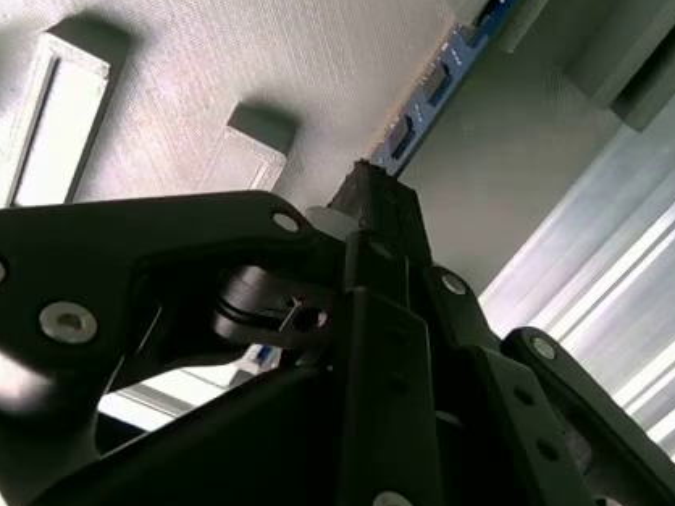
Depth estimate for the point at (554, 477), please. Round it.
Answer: About 8 cm from the camera.
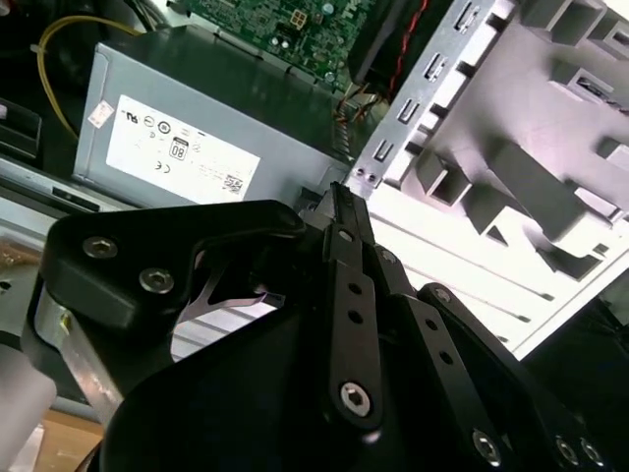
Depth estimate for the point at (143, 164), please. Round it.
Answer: About 22 cm from the camera.
